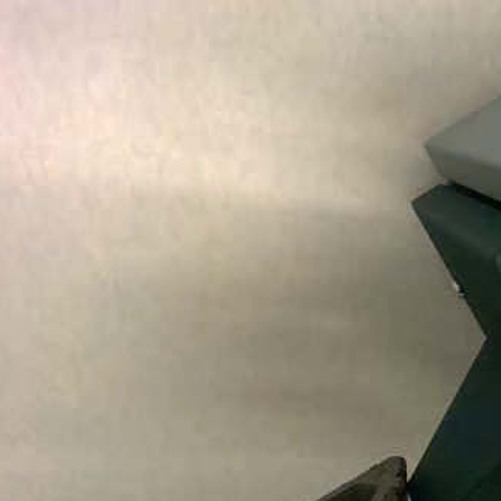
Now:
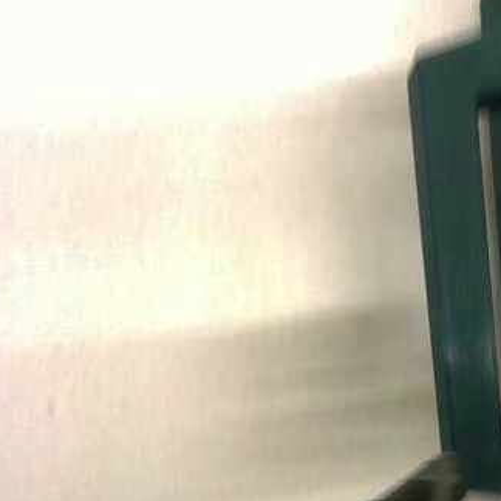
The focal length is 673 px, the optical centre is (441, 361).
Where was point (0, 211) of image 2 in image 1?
out of view
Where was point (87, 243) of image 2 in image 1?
out of view
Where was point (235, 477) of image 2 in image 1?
[360, 47]
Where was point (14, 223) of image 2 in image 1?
out of view
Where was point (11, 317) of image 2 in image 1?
out of view
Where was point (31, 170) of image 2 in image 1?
out of view
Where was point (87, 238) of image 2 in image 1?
out of view
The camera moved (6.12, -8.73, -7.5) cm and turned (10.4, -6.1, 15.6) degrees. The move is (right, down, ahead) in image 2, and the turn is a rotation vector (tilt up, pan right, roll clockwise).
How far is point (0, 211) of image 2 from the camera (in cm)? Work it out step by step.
Same point in image 1: out of view, so can't triangulate
Depth ≈ 23.6 cm
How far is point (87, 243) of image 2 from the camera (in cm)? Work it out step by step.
Same point in image 1: out of view, so can't triangulate
Depth ≈ 24.2 cm
